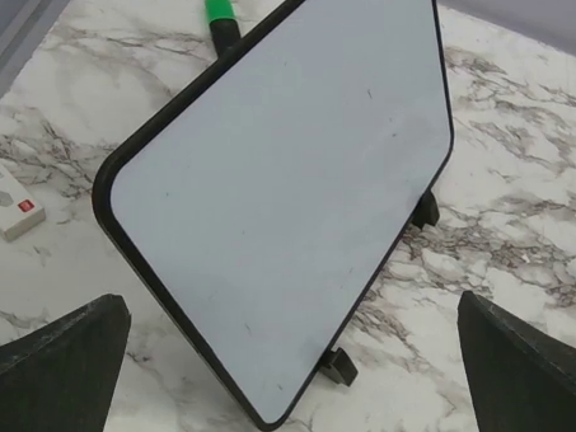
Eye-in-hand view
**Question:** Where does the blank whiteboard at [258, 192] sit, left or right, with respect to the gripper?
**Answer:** left

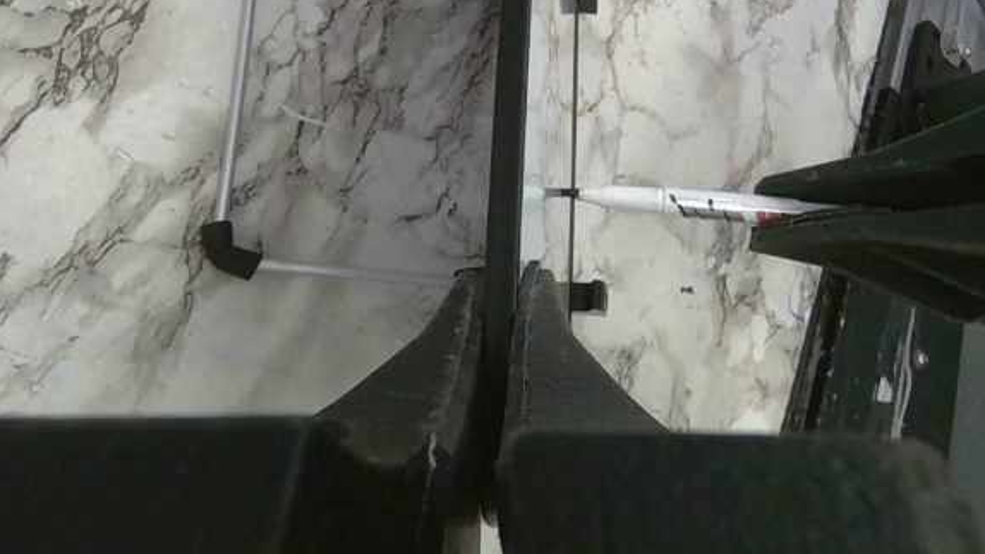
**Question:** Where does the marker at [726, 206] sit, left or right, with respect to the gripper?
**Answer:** right

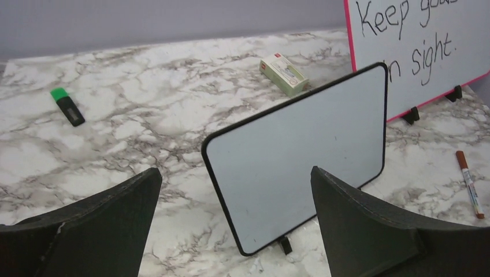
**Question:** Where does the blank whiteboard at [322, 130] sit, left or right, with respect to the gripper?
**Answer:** right

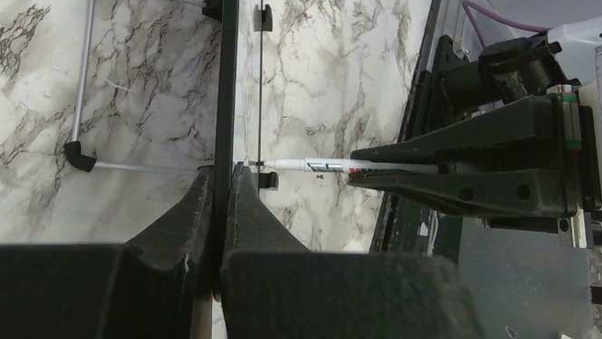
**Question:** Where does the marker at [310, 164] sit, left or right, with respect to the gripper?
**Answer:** right

